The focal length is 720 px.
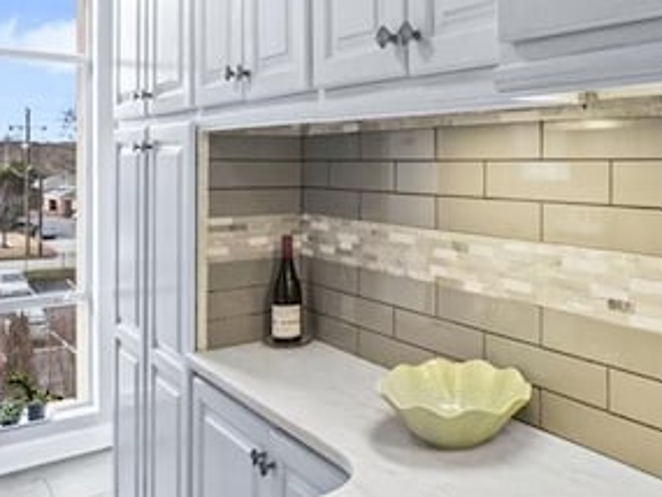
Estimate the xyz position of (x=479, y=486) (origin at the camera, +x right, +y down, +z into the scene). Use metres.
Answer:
(0.26, 0.40, 1.22)

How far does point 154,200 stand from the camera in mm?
2406

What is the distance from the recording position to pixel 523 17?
0.88m

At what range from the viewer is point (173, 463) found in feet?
7.53

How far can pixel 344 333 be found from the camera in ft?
7.10

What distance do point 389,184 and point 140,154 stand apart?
968mm

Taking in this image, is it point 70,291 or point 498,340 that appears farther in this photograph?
point 70,291

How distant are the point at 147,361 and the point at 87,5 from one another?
2.32 meters

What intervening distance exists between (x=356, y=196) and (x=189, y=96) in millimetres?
574

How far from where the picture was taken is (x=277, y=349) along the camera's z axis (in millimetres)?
2212

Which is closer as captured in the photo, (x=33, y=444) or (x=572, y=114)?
(x=572, y=114)

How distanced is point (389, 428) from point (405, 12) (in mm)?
833

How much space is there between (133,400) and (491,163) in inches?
63.9

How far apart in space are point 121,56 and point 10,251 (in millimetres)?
1636

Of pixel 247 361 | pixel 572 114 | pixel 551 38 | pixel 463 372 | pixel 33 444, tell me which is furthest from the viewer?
pixel 33 444

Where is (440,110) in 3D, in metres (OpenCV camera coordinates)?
(0.19, -0.24, 1.22)

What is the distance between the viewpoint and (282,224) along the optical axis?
2.35m

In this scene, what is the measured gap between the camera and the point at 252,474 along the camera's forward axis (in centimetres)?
181

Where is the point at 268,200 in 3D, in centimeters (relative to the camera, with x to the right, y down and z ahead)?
(-19, -15, 231)

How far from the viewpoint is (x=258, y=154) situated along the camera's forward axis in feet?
7.46

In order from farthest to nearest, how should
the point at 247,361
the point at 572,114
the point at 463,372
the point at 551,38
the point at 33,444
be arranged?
the point at 33,444
the point at 247,361
the point at 463,372
the point at 572,114
the point at 551,38

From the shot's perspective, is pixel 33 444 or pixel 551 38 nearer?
pixel 551 38

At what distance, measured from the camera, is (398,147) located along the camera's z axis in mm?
1901
